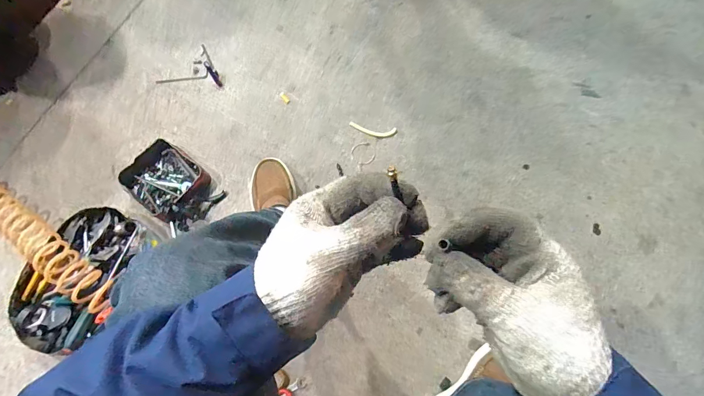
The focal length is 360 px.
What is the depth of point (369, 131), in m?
0.924
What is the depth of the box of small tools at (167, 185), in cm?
87.4
